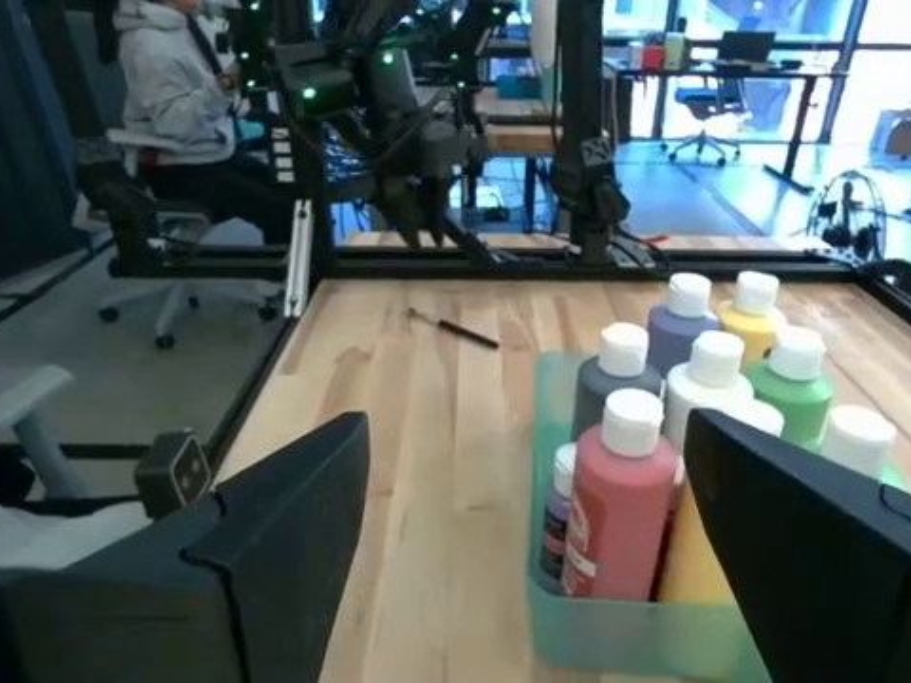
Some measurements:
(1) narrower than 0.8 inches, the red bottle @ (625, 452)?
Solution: No
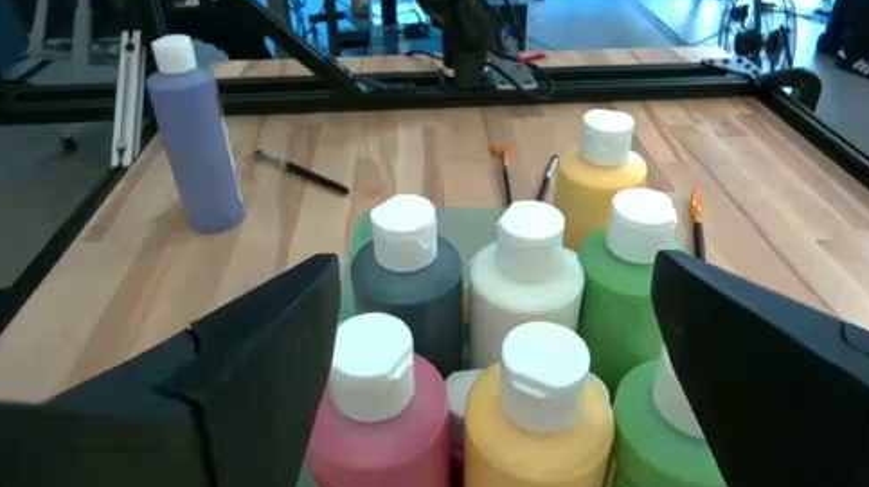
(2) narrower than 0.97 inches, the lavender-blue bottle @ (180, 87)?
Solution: No
